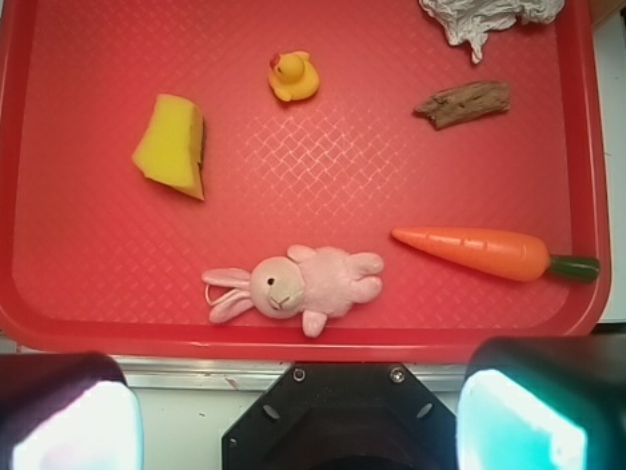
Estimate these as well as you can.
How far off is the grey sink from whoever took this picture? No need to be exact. I can't answer that: there isn't a grey sink in the photo.
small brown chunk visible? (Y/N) Y
